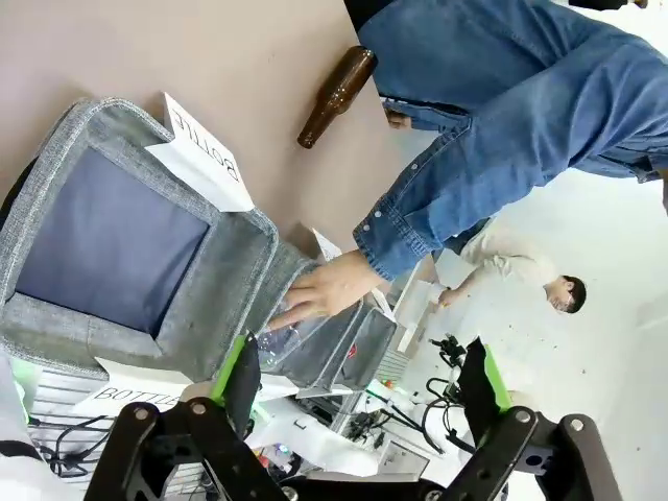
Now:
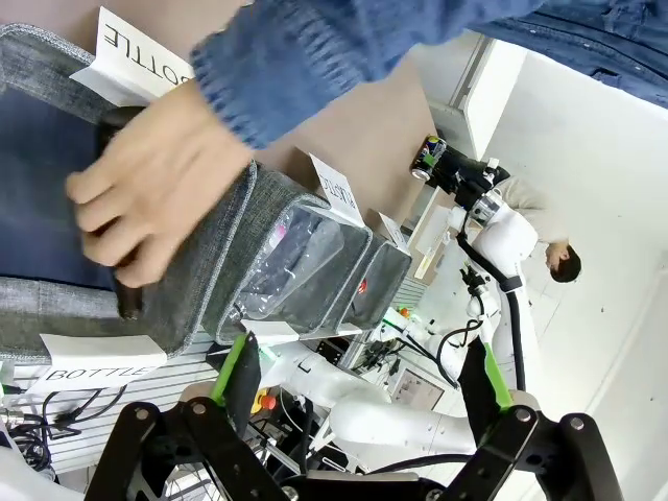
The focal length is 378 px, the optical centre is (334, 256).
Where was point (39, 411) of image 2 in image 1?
[51, 447]
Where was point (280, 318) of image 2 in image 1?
[281, 374]
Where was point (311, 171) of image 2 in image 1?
[312, 242]
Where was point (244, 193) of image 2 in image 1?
[268, 256]
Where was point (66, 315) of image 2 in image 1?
[109, 348]
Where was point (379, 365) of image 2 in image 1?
[364, 438]
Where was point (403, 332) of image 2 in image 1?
[388, 402]
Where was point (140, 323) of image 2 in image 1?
[172, 361]
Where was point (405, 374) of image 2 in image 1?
[390, 446]
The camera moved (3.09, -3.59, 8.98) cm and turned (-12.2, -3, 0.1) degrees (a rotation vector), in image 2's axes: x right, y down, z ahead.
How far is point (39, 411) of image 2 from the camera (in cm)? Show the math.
Same point in image 1: (51, 447)
Lens distortion: too large to triangulate
Depth ≈ 45.3 cm
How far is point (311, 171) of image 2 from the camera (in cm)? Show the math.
Same point in image 1: (312, 242)
Lens distortion: small
Corrected for the turn = (312, 242) rotated by (12.2, 3, -0.1) degrees = (331, 160)
Shift in x = 331 - 311 = 20 px
Pixels from centre = 331 - 334 = -3 px
Depth = (focal length × move right - pixels from centre × move ahead) / shift = (378 × 3.09 - (-3) × 8.98) / 20 = (1168.02 - (-26.94)) / 20 = 1194.96 / 20 = 59.7 cm
